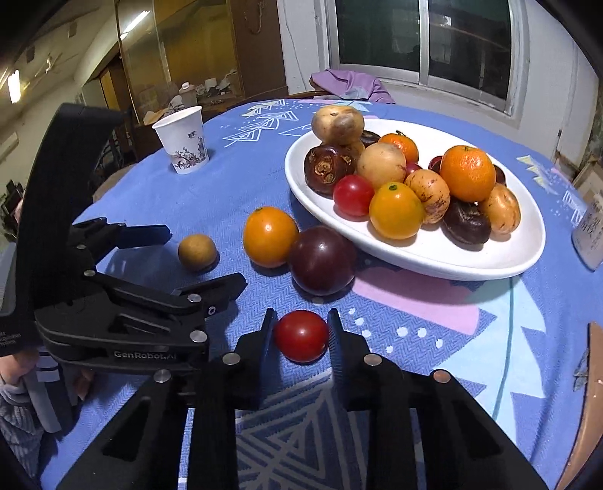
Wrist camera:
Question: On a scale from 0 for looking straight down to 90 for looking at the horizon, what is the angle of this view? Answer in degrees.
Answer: Approximately 43°

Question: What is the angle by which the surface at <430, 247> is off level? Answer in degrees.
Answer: Approximately 2°

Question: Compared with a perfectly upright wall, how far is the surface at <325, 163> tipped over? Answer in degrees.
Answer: Approximately 41°

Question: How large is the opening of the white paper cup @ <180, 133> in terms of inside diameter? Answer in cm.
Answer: Approximately 6.4 centimeters

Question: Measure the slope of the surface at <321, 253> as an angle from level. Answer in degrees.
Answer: Approximately 28°

